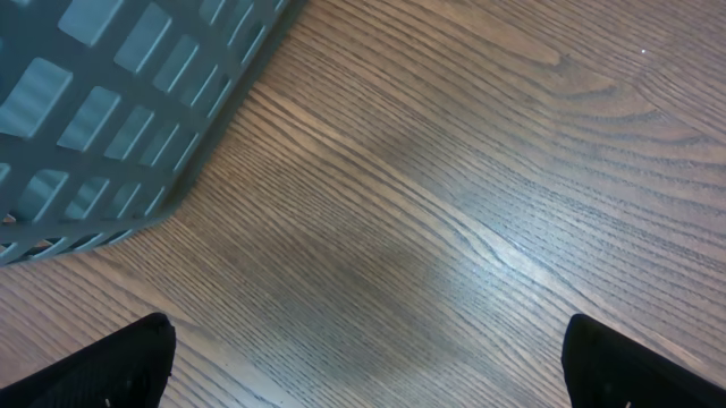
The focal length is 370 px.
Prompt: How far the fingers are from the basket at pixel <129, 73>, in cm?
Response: 13.0

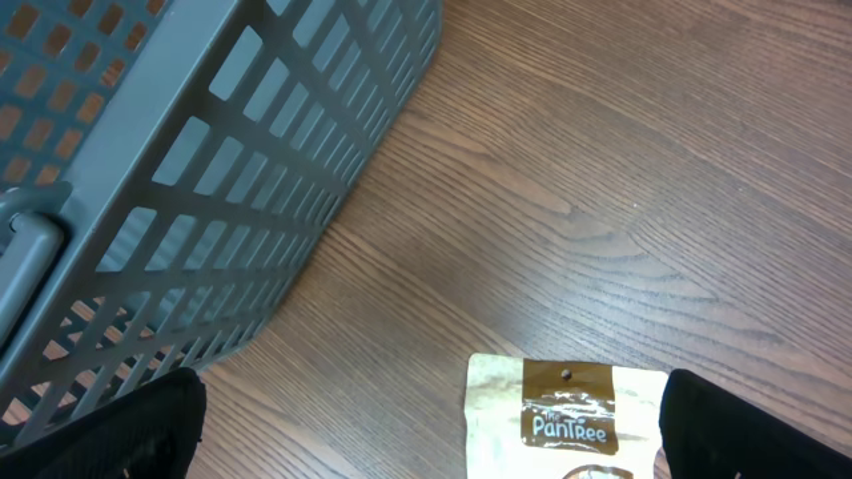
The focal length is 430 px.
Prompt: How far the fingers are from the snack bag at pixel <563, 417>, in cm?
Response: 28.5

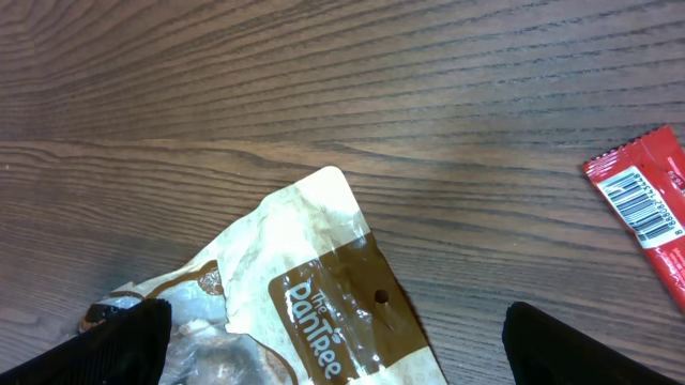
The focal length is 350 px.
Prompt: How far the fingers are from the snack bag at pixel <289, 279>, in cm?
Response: 10.4

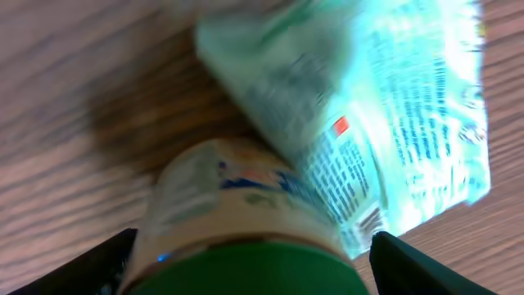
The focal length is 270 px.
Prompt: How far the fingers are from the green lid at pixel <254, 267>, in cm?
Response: 4.3

